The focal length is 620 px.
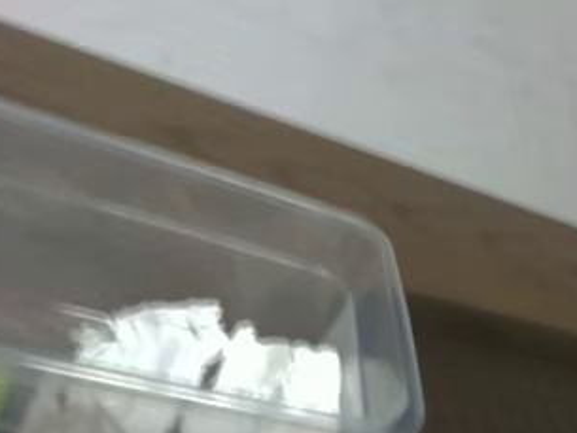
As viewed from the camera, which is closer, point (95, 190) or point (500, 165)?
point (95, 190)

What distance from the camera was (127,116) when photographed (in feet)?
1.726

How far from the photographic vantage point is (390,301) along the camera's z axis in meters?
0.256

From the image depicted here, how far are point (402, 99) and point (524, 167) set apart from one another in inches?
6.17

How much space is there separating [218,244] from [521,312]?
28.5cm

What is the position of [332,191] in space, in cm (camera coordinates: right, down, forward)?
(3.9, -2.1, 53.5)

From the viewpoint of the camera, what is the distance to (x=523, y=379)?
15.70 inches

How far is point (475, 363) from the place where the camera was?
0.397m

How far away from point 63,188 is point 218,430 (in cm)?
14.3

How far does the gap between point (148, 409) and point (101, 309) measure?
0.147m

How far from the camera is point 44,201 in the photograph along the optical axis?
29.5 cm

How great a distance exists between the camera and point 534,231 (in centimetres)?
61.5

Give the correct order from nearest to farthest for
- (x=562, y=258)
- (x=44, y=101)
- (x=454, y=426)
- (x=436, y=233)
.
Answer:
(x=454, y=426) → (x=44, y=101) → (x=436, y=233) → (x=562, y=258)

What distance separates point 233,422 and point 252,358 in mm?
102

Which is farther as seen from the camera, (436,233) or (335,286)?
(436,233)

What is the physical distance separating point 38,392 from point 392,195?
405 millimetres

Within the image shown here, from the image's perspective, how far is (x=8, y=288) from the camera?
322 millimetres

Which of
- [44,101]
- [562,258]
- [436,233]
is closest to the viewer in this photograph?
[44,101]

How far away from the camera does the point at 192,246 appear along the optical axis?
305 millimetres

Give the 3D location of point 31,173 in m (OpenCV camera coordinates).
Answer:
(-0.109, -0.018, 0.287)

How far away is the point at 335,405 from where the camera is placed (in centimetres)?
24.6

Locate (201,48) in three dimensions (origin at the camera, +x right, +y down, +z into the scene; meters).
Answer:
(-0.076, -0.152, 0.593)

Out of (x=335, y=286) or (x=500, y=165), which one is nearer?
(x=335, y=286)
